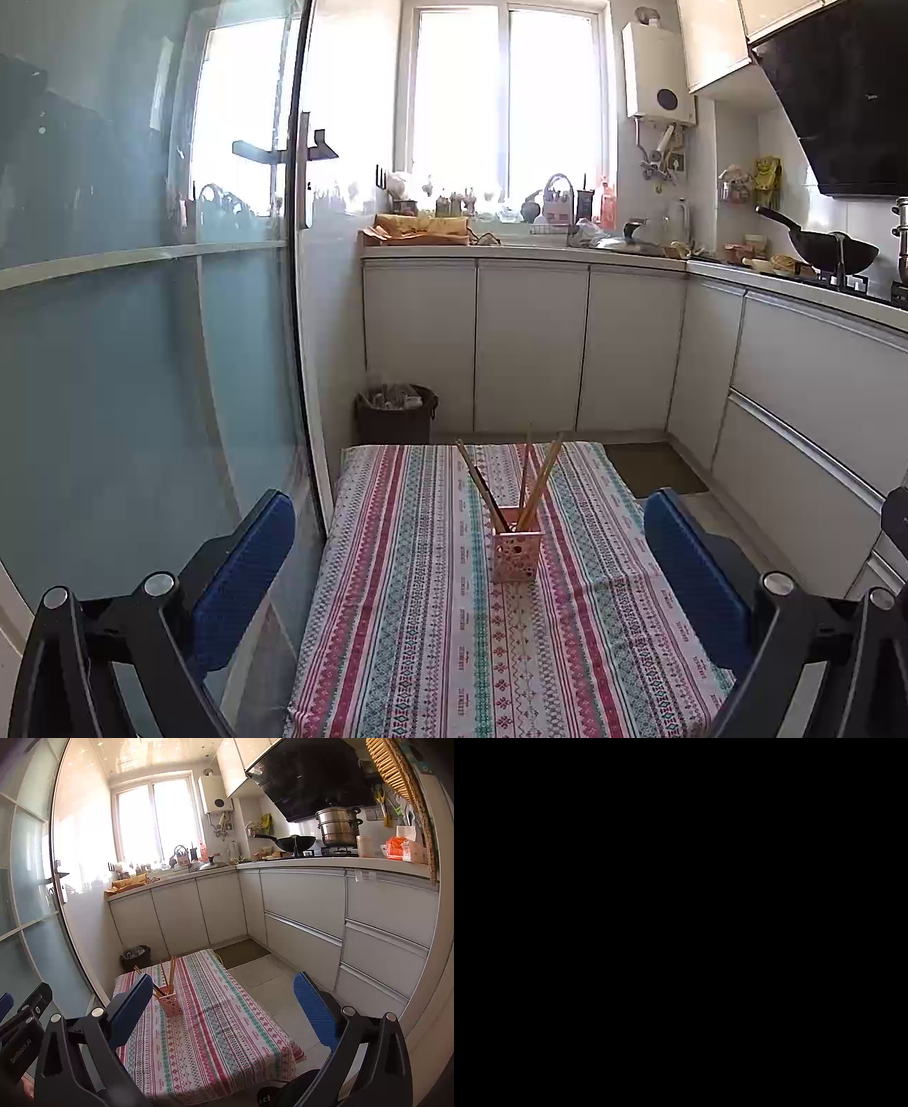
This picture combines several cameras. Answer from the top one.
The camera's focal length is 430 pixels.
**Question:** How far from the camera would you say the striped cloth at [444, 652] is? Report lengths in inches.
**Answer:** 18.4

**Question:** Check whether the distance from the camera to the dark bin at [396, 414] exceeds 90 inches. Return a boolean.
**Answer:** False

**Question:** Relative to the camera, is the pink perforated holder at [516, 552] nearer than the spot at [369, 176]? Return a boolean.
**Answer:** True

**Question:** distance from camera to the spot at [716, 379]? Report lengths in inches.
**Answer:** 49.2

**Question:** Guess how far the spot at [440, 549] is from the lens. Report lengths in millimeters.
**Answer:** 674

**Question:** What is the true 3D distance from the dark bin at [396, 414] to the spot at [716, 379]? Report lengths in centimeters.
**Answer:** 105.8

